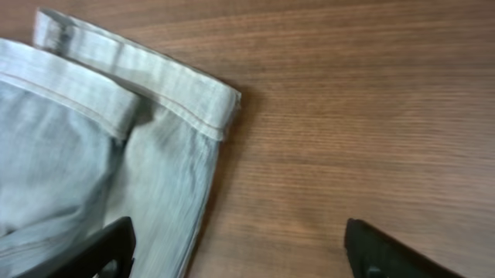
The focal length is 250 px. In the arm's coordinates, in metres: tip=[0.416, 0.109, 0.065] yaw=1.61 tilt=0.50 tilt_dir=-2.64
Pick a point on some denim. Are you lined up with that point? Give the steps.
Denim: at (116, 116)
Going straight down, the gripper lands at: (272, 192)
Offset right in the picture ≈ -0.113 m
Offset up in the picture ≈ 0.052 m
Picture right, in the arm's axes = (cos(yaw), sin(yaw)) = (cos(1.61), sin(1.61)) = (-0.039, 0.999)
Picture up, in the arm's axes = (-sin(yaw), cos(yaw)) = (-0.999, -0.039)
Move = offset right * picture right + offset up * picture up = -0.113 * (-0.039, 0.999) + 0.052 * (-0.999, -0.039) = (-0.048, -0.115) m
New position = tip + move = (0.416, 0.109) + (-0.048, -0.115) = (0.368, -0.006) m
Length of the move = sqrt((-0.048)^2 + (-0.115)^2) = 0.125 m
Lined up (within 0.02 m)? 0.125 >= 0.02, so no
